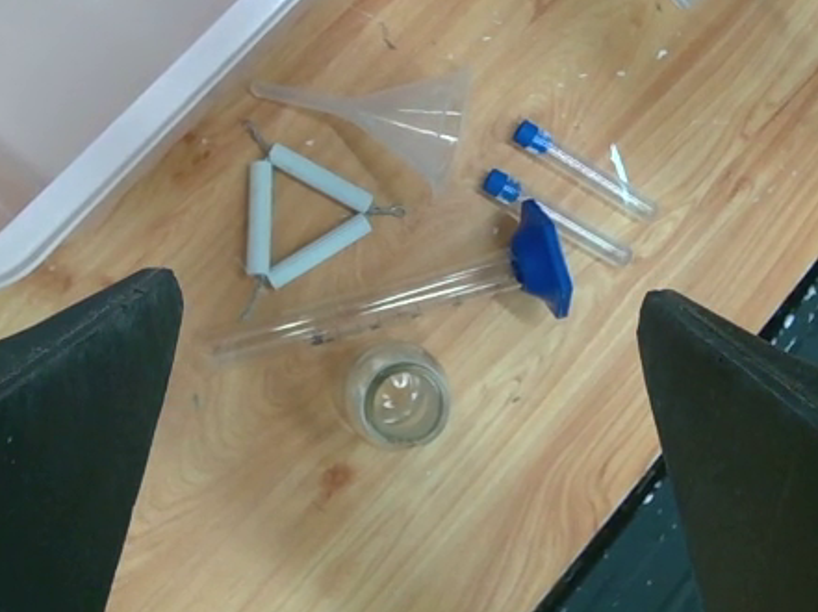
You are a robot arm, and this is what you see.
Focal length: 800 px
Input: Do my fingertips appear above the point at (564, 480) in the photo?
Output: yes
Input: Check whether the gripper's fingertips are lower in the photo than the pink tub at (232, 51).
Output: yes
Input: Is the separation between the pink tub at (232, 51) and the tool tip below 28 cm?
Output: yes
